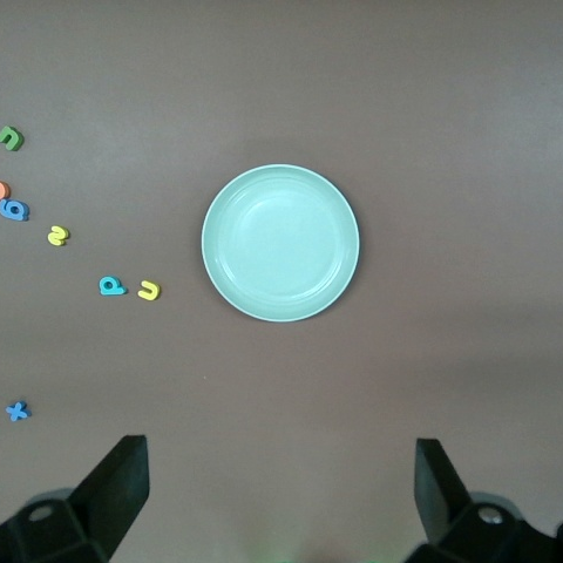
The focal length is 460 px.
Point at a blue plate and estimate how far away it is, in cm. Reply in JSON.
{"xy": [280, 239], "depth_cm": 58.9}
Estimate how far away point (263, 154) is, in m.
0.58
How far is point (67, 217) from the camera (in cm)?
59.5
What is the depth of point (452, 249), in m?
0.59
